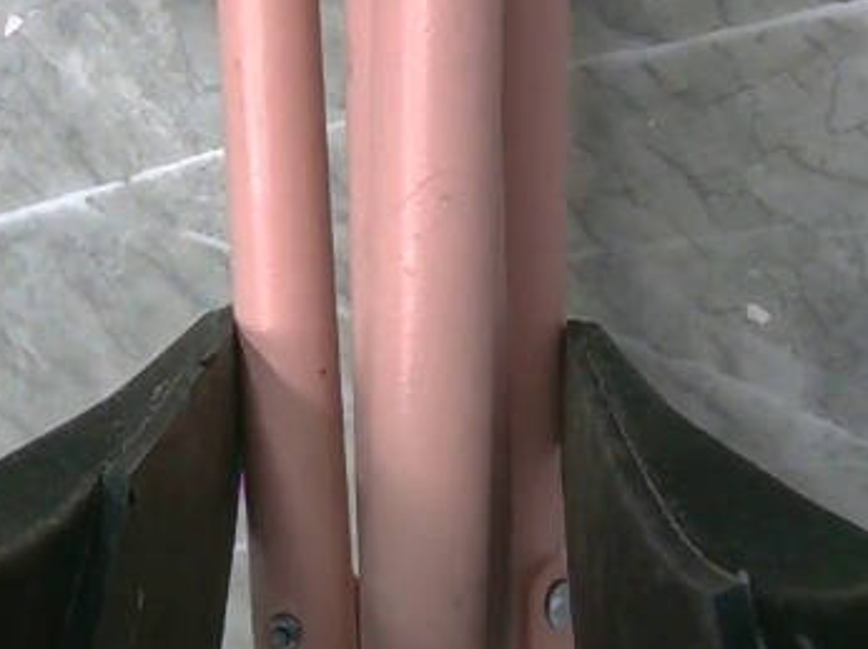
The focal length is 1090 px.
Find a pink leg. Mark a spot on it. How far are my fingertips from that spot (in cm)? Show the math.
Where the fingertips would meet: at (404, 345), depth ~ 14.9 cm
Pink leg: at (289, 620), depth ~ 12.9 cm
Forward = object depth - fingertip depth = 12.9 - 14.9 = -2.0 cm
Right of the fingertips ~ -1.3 cm
Down from the fingertips ~ 3.0 cm
Straight-line distance = sqrt(forward**2 + right**2 + down**2) = sqrt((-2.0)**2 + (-1.3)**2 + 3.0**2) = 3.8 cm
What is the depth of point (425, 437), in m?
0.116
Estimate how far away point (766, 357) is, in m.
0.190
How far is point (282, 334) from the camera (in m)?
0.129
